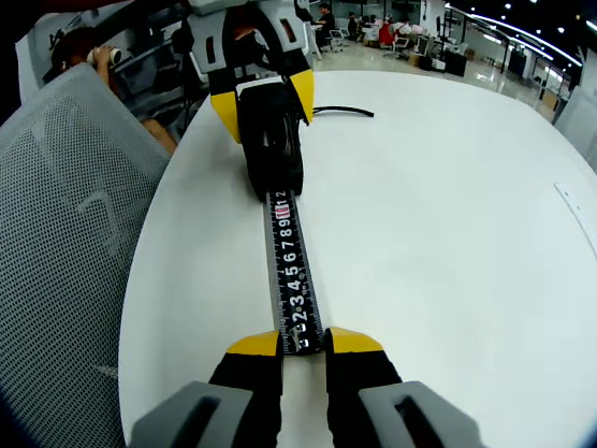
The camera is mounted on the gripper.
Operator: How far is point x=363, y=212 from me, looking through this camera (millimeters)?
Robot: The depth is 180 mm.
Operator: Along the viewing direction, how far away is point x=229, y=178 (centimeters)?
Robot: I'd say 22.2 cm.
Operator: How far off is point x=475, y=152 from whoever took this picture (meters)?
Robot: It's 0.229 m away.
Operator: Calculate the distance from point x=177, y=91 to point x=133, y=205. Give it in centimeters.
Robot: Somewhere around 97.8 cm.
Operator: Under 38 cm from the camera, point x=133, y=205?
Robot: Yes
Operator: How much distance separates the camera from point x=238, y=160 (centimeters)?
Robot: I'd say 24.1 cm.
